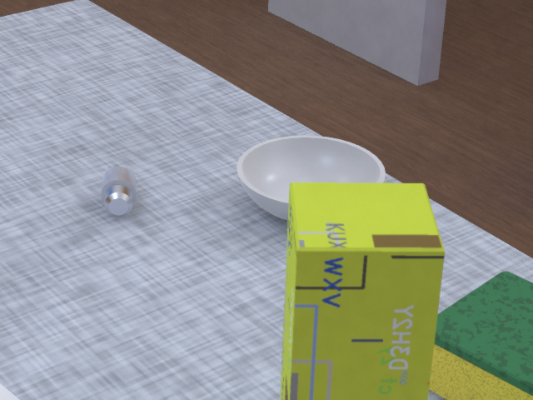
Next: point (138, 275) or point (239, 37), which is closer to the camera?
(a) point (239, 37) (b) point (138, 275)
b
What's the depth to point (509, 53)?
(a) 3380 mm (b) 2336 mm
a
Can you tell how far the bowl seen at (302, 165) is from the camera?
(a) 3209 mm (b) 1582 mm (c) 780 mm (d) 6508 mm
c
Is the plug seen at (118, 191) more distant from the camera than 1400 mm?
(a) No (b) Yes
a
Identify the one closer to the camera: point (517, 357) or point (102, 186).
(a) point (517, 357) (b) point (102, 186)
a
What depth would a depth sensor at the camera report for point (487, 275)?
(a) 697 mm (b) 1410 mm (c) 344 mm (d) 170 mm
a
Judging from the image, how far is the bowl seen at (302, 165) from the plug seen at (118, 191)?
(a) 61 mm (b) 120 mm (c) 31 mm
b
